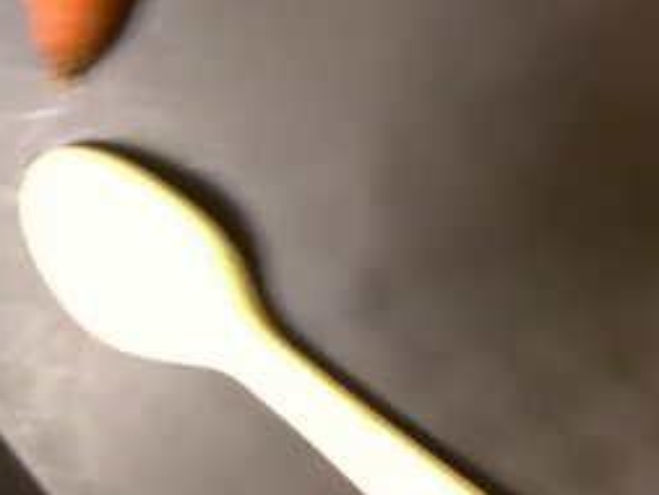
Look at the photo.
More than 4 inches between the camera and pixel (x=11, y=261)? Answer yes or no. yes
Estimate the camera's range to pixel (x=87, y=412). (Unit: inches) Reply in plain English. That's 7.2 inches.
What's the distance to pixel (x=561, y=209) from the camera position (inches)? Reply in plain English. It's about 6.2 inches away.
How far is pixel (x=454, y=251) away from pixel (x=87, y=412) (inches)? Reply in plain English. About 3.4 inches, straight-line.
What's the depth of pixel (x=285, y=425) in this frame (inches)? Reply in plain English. Around 6.9 inches.
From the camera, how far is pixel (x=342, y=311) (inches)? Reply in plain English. Roughly 6.6 inches from the viewpoint.
